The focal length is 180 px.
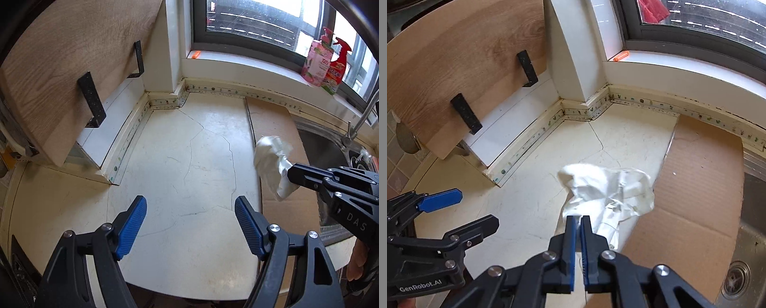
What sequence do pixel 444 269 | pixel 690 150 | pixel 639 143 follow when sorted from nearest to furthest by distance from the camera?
pixel 444 269 < pixel 690 150 < pixel 639 143

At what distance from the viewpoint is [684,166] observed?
0.851 ft

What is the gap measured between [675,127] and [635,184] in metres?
0.260

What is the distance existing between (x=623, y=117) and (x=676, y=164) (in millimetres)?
181

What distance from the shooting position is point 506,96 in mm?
318

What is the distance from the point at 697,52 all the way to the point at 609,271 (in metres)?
0.505

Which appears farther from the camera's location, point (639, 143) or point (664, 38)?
point (664, 38)

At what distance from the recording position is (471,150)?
314 millimetres

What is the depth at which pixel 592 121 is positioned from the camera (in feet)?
1.385

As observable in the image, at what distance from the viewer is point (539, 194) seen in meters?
0.317

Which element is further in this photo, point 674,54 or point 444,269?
point 674,54

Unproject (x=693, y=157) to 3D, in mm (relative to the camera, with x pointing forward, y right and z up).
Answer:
(266, 210, -1)

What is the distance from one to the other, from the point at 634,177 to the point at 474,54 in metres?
0.277

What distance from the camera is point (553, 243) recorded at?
0.294ft

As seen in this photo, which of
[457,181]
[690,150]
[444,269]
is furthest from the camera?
[457,181]

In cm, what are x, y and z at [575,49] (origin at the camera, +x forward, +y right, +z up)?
(33.6, -0.2, 23.0)

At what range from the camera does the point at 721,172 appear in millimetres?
229

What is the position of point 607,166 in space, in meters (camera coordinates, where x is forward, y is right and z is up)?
(0.316, 0.056, -0.024)

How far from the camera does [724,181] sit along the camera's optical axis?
215 mm

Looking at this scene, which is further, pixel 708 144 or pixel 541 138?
pixel 541 138

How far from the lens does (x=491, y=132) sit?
1.121 feet

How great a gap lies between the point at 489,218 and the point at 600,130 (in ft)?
1.028

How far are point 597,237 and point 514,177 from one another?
1.027 feet
